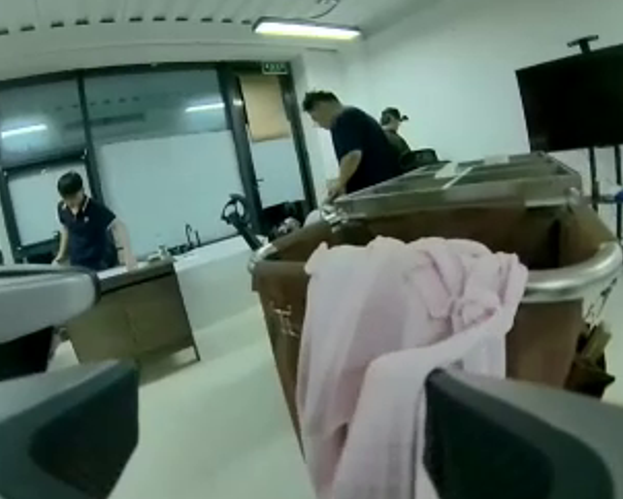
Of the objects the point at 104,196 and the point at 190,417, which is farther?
the point at 104,196

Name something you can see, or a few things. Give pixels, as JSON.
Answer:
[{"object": "cloth", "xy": [386, 388]}]

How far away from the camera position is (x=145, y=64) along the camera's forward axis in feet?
9.04

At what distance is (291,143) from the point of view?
12.708 feet

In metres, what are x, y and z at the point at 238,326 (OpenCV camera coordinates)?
(-0.618, 0.672, 2.606)

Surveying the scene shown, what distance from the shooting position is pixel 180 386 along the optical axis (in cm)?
181.5

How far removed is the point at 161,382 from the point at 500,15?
4.25 meters

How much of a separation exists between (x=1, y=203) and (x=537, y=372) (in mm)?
3694

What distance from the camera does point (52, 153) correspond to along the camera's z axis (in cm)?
238.5

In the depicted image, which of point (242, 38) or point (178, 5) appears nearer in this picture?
point (178, 5)

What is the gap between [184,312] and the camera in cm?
210.0

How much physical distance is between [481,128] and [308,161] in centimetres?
213.6

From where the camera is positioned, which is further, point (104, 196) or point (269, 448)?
point (104, 196)

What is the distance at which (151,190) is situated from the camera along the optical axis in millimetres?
3017

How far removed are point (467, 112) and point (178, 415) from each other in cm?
365.6

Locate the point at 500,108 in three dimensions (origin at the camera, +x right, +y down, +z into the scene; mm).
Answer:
(1923, -1358, 2698)

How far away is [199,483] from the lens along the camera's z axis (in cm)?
112.6

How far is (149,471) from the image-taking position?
1177 mm
